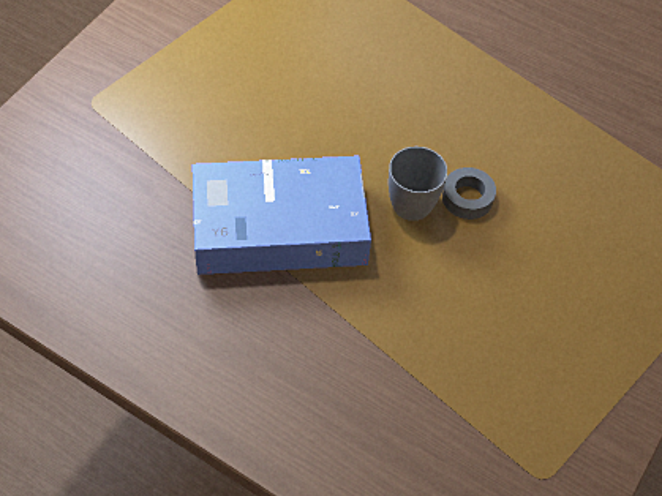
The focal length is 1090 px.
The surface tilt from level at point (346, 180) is 0 deg.
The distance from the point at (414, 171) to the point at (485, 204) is 8.3 centimetres.
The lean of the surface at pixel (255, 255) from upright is 1 deg.
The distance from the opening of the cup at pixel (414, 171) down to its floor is 5.9 centimetres.
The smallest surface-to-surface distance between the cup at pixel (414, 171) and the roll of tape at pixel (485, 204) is 0.8 centimetres.
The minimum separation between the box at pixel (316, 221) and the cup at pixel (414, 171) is 2.7 centimetres.
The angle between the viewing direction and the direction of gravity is 33 deg.
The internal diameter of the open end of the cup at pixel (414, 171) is 5.7 centimetres.
